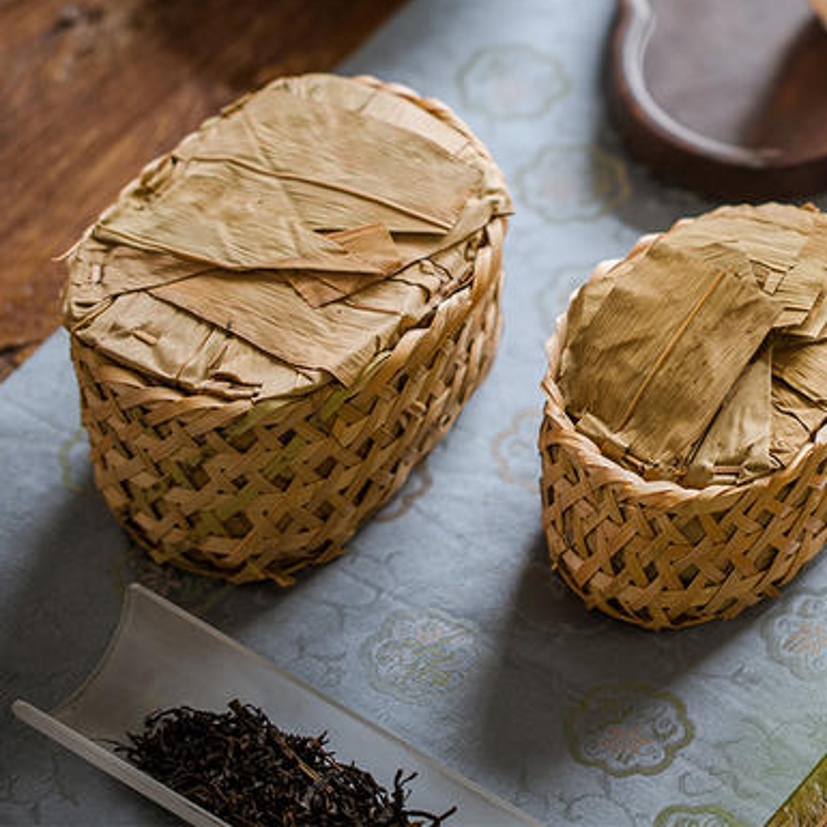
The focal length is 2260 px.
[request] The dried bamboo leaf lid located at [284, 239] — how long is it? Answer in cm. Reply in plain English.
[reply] Roughly 11.9 cm at its longest.
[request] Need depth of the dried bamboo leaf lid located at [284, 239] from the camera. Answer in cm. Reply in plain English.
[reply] 59.8 cm, roughly.
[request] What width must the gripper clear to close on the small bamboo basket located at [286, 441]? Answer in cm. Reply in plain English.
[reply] Roughly 11.2 cm.
